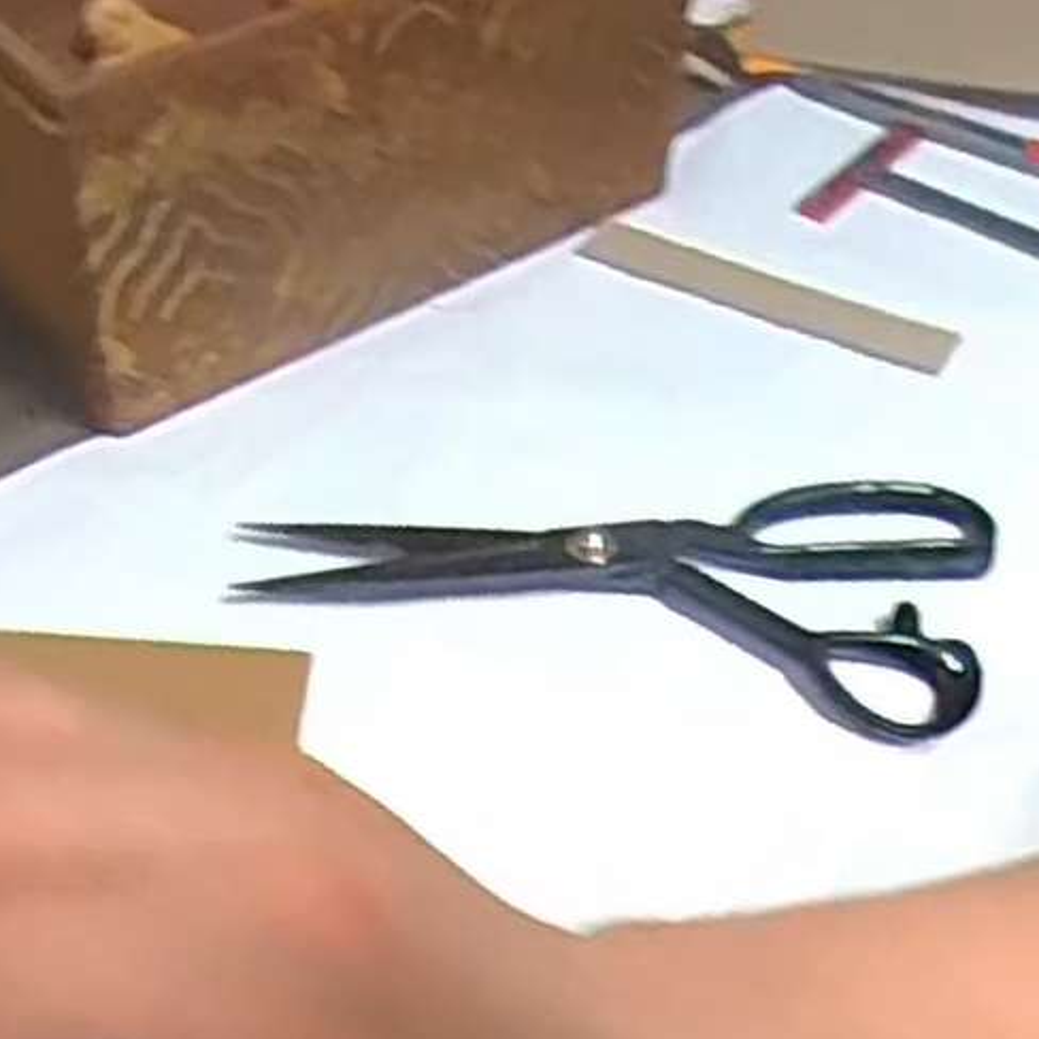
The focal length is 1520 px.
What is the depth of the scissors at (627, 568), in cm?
48.6
